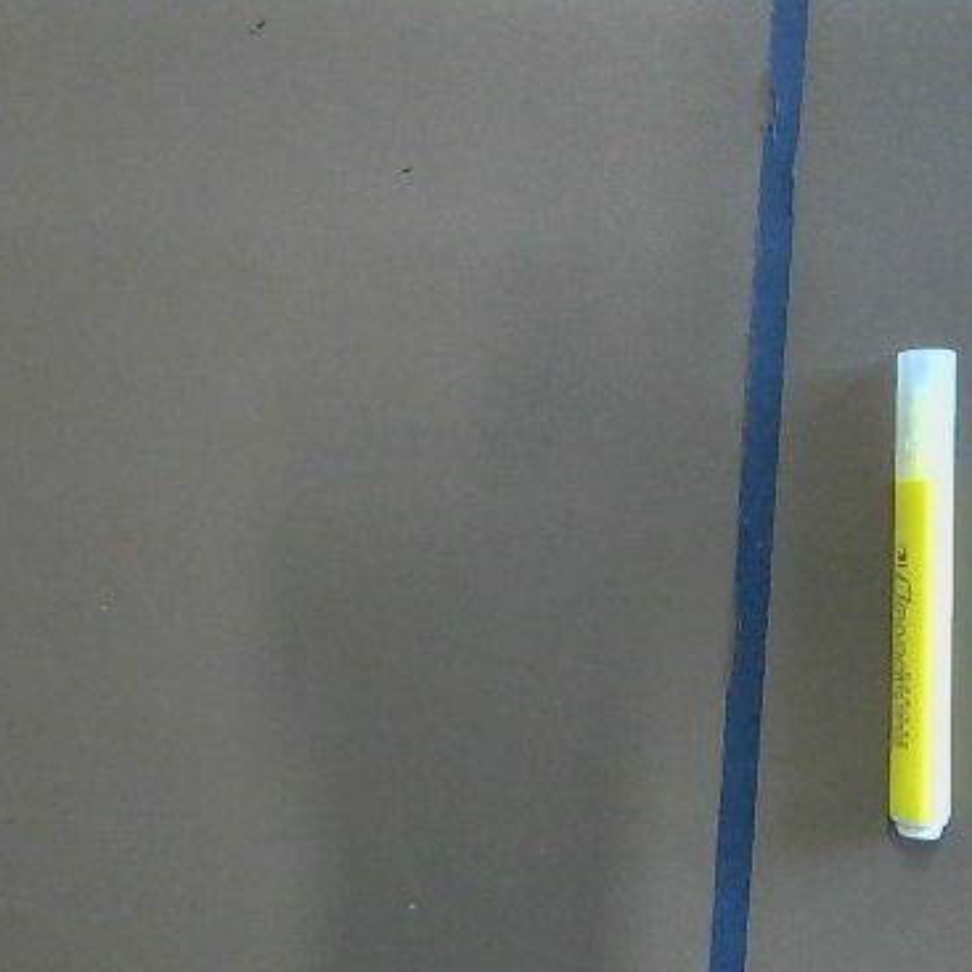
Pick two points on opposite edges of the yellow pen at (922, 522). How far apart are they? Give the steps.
Actual size ≈ 13.2 cm
Edge pixels: (918, 838), (925, 351)
Apparent size = √((925 − 918)² + (838 − 351)²) = 487 px
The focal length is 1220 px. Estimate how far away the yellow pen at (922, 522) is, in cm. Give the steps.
Depth = focal length × actual size ÷ apparent size = 1220 × 13.2 ÷ 487 = 33.1 cm
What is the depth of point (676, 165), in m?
0.354
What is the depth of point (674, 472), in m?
0.353
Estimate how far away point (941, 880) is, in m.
0.341
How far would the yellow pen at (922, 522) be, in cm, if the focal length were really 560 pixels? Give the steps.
Depth = focal length × actual size ÷ apparent size = 560 × 13.2 ÷ 487 = 15.2 cm
